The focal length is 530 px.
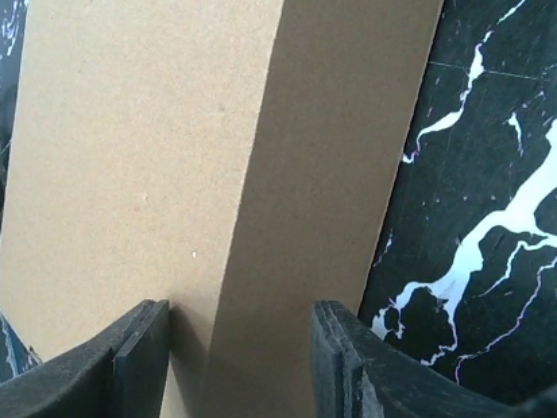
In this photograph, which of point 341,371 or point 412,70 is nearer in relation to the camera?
point 341,371

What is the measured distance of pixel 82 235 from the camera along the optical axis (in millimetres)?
192

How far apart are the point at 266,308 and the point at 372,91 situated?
0.218 feet

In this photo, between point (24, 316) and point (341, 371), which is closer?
point (341, 371)

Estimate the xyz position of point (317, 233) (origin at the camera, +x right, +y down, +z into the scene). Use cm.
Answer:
(1.1, 0.7, 14.8)

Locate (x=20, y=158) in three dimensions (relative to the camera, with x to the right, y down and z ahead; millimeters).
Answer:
(-118, -23, 241)

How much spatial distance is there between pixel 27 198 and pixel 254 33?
0.501ft

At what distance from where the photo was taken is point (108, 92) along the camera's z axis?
182 millimetres

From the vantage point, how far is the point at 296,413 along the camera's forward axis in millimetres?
159

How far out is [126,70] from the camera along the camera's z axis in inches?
6.83

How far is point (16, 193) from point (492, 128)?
0.669 feet

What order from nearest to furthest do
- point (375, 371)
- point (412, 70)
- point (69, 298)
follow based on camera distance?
point (375, 371) → point (412, 70) → point (69, 298)

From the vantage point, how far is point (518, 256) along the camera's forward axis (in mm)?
139

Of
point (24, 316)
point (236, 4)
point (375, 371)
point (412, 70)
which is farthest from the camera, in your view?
point (24, 316)

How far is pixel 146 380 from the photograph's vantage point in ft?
0.381

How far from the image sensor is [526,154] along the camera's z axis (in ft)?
0.459

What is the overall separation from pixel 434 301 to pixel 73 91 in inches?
5.93

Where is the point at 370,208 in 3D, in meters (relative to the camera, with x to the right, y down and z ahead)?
(0.028, 0.000, 0.161)

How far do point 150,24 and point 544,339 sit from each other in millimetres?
141

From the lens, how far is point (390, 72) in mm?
152

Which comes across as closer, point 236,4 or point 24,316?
point 236,4

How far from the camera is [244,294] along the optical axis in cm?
13.6

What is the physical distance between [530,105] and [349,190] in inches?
2.03
